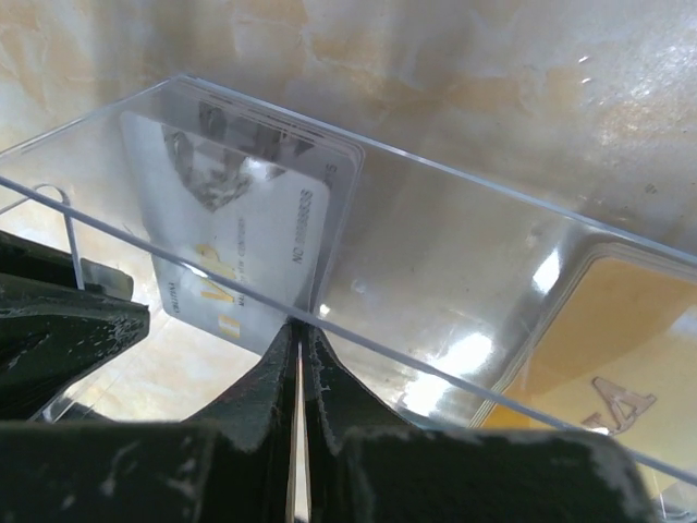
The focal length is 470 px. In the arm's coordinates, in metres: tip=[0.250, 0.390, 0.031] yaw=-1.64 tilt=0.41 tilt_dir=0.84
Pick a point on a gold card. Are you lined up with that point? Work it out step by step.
Gold card: at (648, 367)
Spot straight below the gripper: (316, 302)
Offset right in the image ~ 0.099 m
Offset up in the image ~ 0.003 m
Image right, in the arm's axes = (cos(yaw), sin(yaw)) = (cos(-1.64), sin(-1.64)) = (-0.069, -0.998)
Image up, in the arm's axes = (-sin(yaw), cos(yaw)) = (0.998, -0.069)
Move = offset right * image right + offset up * image up = 0.099 * (-0.069, -0.998) + 0.003 * (0.998, -0.069) = (-0.004, -0.099) m
Goal = tip + move = (0.250, 0.390) + (-0.004, -0.099) = (0.246, 0.291) m
Length of the move = sqrt((-0.004)**2 + (-0.099)**2) = 0.099 m
Lined up (within 0.02 m)? 0.099 >= 0.02, so no
